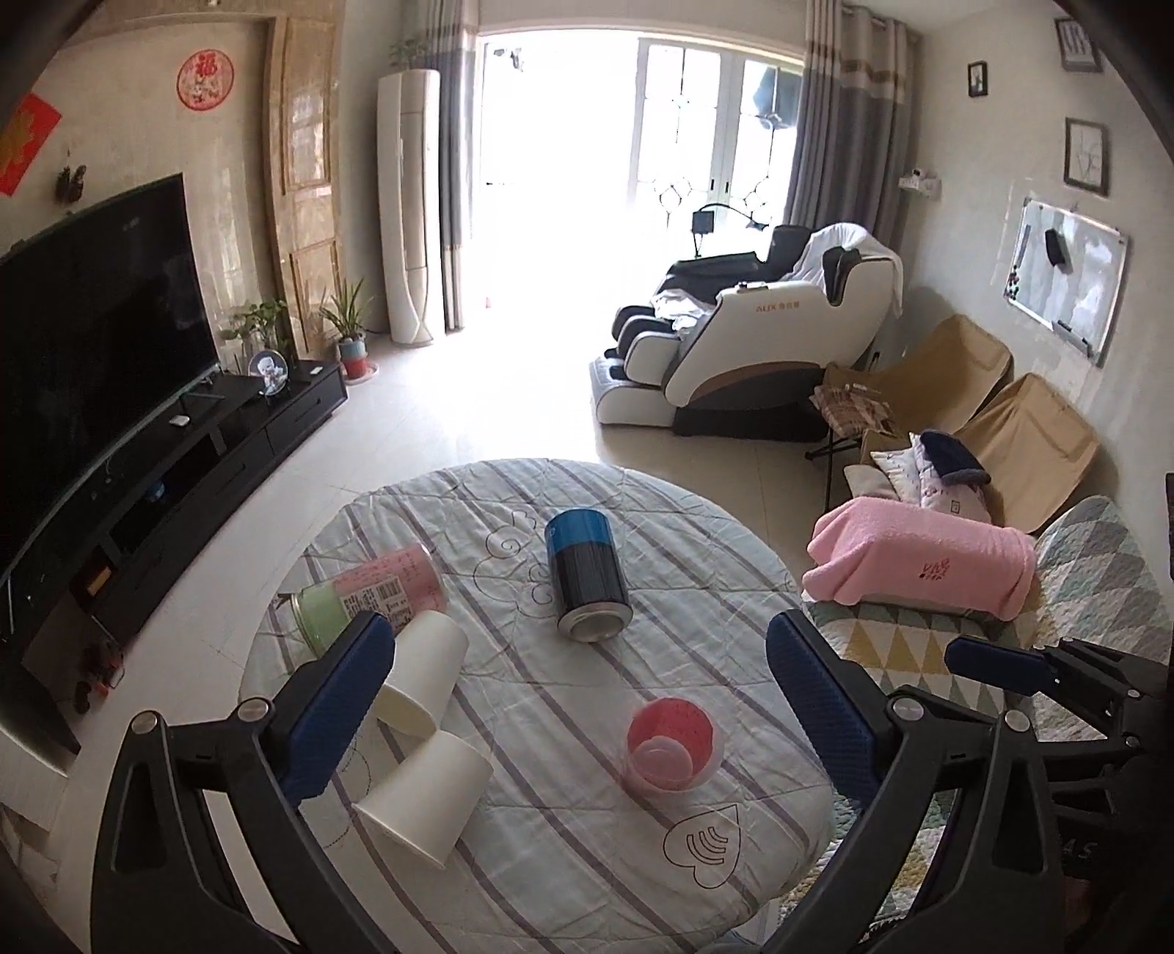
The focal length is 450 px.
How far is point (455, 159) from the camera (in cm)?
208.7
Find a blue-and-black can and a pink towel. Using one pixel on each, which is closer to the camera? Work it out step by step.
Blue-and-black can: pixel (588, 584), depth ≈ 36.2 cm
Pink towel: pixel (870, 548), depth ≈ 71.7 cm
Compare the depths: 36.2 < 71.7
Answer: blue-and-black can
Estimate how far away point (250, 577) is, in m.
1.18
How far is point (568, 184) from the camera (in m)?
2.58
